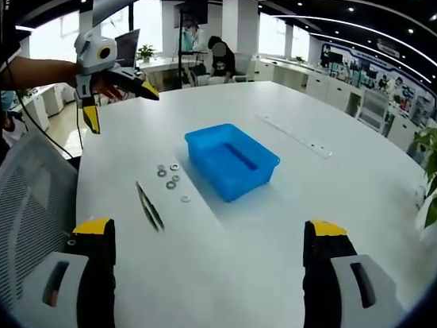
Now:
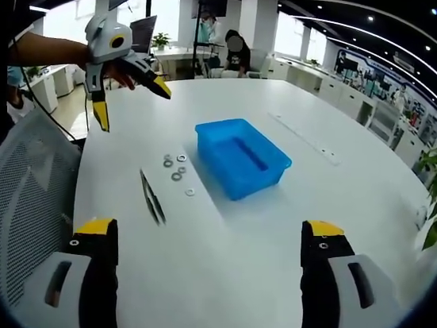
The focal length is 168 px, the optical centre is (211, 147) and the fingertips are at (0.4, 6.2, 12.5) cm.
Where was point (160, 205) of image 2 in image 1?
[158, 213]
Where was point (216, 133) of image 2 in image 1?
[205, 139]
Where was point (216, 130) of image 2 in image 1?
[205, 137]
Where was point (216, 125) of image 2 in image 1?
[205, 131]
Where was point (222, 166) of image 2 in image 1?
[213, 170]
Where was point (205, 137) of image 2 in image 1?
[195, 145]
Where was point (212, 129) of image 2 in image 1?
[201, 136]
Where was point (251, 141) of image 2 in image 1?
[240, 144]
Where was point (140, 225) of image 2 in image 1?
[139, 232]
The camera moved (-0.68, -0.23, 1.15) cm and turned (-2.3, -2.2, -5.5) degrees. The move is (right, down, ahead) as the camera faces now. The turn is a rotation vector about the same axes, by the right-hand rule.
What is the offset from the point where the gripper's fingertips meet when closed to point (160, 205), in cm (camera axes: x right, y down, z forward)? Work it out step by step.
Match in image 1: (158, 213)
Lens distortion: small
Corrected for the turn = (158, 213) rotated by (2.3, 2.2, 5.5) degrees = (160, 200)
Disparity in y = 200 - 205 = -5 px, too small to triangulate
Depth by eye ~ 24.0 cm
Right of the camera ~ -7.9 cm
Down from the camera ~ 9.0 cm
Offset = (right, down, depth) - fingertips = (-7.9, 9.0, 24.0) - (0.4, 6.2, 12.5) = (-8.3, 2.8, 11.5) cm
Is that point where the fingertips would close? no
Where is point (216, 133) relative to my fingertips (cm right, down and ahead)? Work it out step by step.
Match in image 1: (205, 139)
Lens distortion: small
Corrected for the turn = (205, 139) rotated by (2.3, 2.2, 5.5) degrees = (213, 132)
Disparity in x = 213 - 216 = -3 px, too small to triangulate
Depth by eye ~ 36.8 cm
Right of the camera = (x - centre x) * depth / focal length = (216 - 211) * 36.8 / 168 = 1.1 cm
Down from the camera = (y - centre y) * depth / focal length = (133 - 147) * 36.8 / 168 = -3.1 cm
Offset = (right, down, depth) - fingertips = (1.1, -3.1, 36.8) - (0.4, 6.2, 12.5) = (0.7, -9.3, 24.3) cm
Is that point where the fingertips would close? no
